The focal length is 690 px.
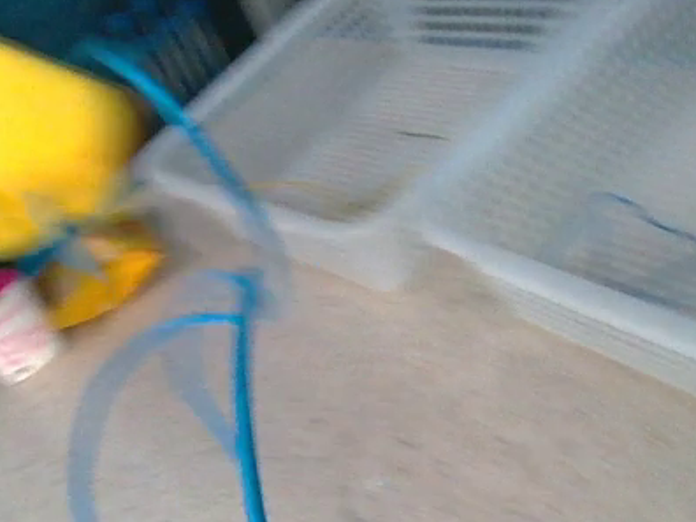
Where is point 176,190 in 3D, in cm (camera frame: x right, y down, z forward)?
(-12.9, -5.3, 51.2)

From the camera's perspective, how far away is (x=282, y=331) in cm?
52.1

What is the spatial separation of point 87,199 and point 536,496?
30.7cm

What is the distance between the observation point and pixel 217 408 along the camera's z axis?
0.486 metres

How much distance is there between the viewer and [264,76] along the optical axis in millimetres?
626

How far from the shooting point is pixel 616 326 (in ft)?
1.024

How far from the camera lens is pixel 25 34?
2.268ft

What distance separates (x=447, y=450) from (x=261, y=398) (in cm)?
14.1

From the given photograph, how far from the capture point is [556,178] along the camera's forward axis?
47.0cm

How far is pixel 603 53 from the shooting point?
0.478 metres

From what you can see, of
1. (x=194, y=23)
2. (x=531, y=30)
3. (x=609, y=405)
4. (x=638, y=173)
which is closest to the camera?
(x=609, y=405)

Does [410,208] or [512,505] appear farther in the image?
[410,208]

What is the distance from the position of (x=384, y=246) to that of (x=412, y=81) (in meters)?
0.306

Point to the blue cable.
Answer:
[250, 443]

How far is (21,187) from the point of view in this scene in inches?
5.00

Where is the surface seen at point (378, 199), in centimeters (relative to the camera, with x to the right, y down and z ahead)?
(2.4, -5.0, 58.2)

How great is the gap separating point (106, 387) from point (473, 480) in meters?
0.308

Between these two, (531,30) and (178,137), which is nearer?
(178,137)
